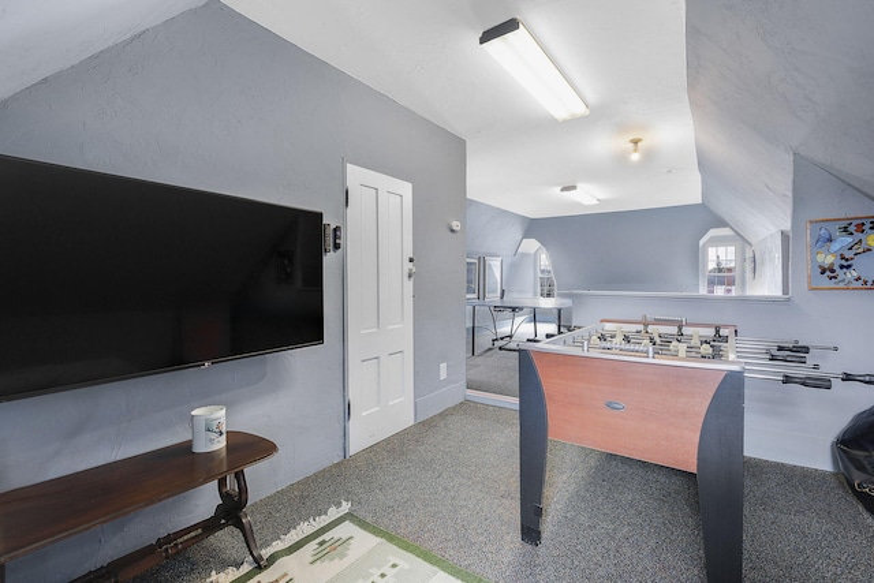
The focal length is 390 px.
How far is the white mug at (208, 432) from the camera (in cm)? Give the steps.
Opposite edges: (209, 405), (209, 452)
True size ≈ 18.8 cm
Apparent size = 452 - 405 = 47 px
Depth = focal length * true size / apparent size = 390 * 18.8 / 47 = 156.0 cm
